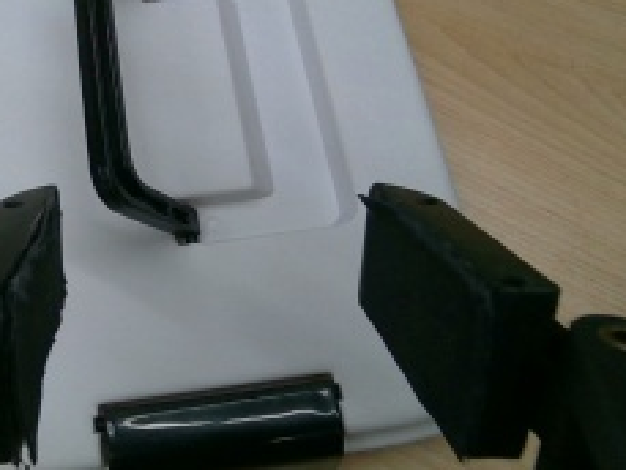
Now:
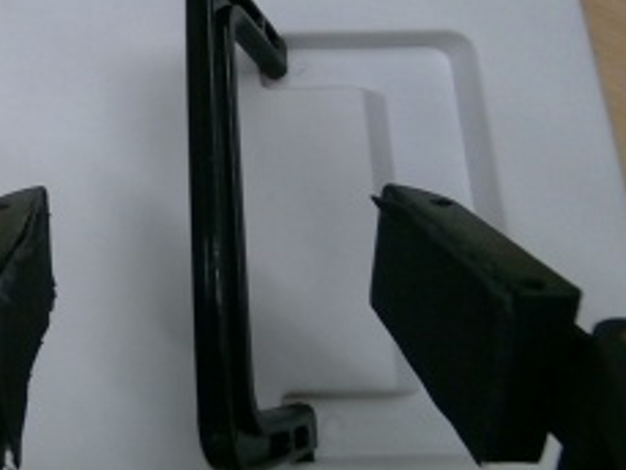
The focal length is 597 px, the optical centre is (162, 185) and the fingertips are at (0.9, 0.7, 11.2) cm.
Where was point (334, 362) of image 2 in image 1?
[206, 173]
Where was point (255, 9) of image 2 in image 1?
out of view
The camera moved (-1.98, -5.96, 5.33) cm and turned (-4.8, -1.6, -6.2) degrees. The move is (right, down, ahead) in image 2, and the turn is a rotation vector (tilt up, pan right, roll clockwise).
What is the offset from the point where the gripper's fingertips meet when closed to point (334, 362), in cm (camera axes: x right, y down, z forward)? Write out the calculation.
Match in image 1: (206, 173)
Lens distortion: small
Corrected for the turn = (206, 173) rotated by (4.8, 1.6, 6.2) degrees = (227, 129)
Shift in y = 129 - 362 = -233 px
Pixels from centre = 129 - 185 = -56 px
Depth = (focal length * move down - pixels from centre * move ahead) / shift = (597 * (-5.96) - (-56) * 5.33) / (-233) = (-3558.12 - (-298.48)) / (-233) = -3259.64 / (-233) = 14.0 cm
Right of the camera = (x - centre x) * depth / focal length = (334 - 162) * 14.0 / 597 = 4.0 cm
Down from the camera = (y - centre y) * depth / focal length = (362 - 185) * 14.0 / 597 = 4.2 cm
From the fingertips = (right, down, depth) - fingertips = (4.0, 4.2, 14.0) - (0.9, 0.7, 11.2) = (3.1, 3.5, 2.8) cm
Is that point where the fingertips would close? no
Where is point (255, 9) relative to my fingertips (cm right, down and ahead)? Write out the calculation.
Match in image 1: out of view, so can't triangulate
Estimated depth ≈ 14.4 cm
Right of the camera = (x - centre x) * depth / focal length = (255 - 162) * 14.4 / 597 = 2.2 cm
Down from the camera = (y - centre y) * depth / focal length = (9 - 185) * 14.4 / 597 = -4.2 cm
From the fingertips = (right, down, depth) - fingertips = (2.2, -4.2, 14.4) - (0.9, 0.7, 11.2) = (1.3, -4.9, 3.2) cm
Is that point where the fingertips would close? no
